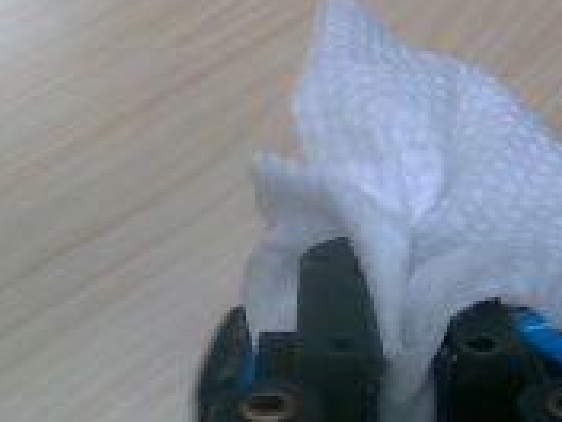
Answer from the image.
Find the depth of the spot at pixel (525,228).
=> 9.8 cm
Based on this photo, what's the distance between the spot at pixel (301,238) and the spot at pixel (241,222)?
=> 14.5 cm
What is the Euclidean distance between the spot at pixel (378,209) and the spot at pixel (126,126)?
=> 19.0 cm
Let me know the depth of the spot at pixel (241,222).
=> 25.2 cm
